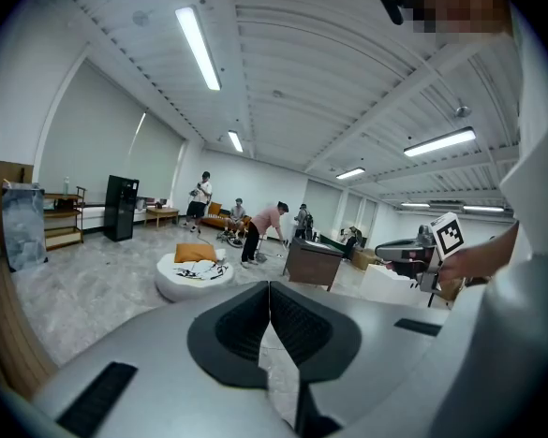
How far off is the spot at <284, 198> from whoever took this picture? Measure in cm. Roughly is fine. Its depth is about 486 centimeters.
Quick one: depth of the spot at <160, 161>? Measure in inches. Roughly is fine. Roughly 110 inches from the viewpoint.
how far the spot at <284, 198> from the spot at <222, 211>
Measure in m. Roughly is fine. I'd say 2.20 meters.
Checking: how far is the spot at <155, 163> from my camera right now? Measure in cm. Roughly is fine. I'd say 265 centimeters.
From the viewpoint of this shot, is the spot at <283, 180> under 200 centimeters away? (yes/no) no
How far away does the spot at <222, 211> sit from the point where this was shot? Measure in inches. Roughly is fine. I'd say 184 inches.
